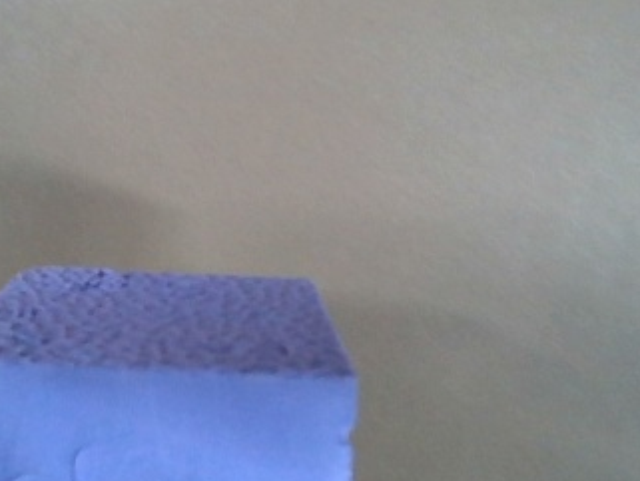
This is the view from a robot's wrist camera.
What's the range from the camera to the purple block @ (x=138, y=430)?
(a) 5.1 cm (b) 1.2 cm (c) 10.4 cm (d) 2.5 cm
c
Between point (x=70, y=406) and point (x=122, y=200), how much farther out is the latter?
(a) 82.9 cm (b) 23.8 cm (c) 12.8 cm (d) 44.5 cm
c
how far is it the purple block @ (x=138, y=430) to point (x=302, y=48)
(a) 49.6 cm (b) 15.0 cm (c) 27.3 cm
b
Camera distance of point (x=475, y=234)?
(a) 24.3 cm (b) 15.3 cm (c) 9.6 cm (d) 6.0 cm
a
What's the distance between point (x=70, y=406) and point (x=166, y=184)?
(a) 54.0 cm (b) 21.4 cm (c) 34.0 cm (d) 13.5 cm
d
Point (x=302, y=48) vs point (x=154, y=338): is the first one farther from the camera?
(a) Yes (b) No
a
